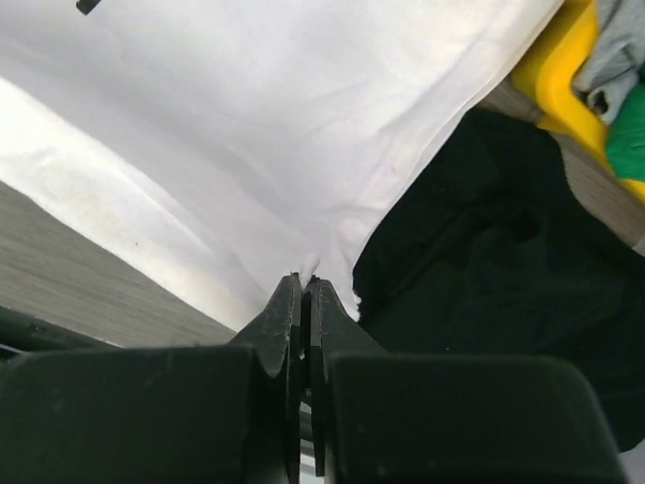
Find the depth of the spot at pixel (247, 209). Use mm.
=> 254 millimeters
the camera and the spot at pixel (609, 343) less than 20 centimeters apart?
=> no
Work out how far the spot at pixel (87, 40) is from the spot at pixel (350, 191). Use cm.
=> 16.9 centimeters
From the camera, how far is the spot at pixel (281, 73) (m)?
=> 0.238 meters
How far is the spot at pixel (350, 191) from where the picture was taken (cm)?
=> 26.3 centimeters
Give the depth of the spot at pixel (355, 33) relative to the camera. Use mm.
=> 236 millimeters
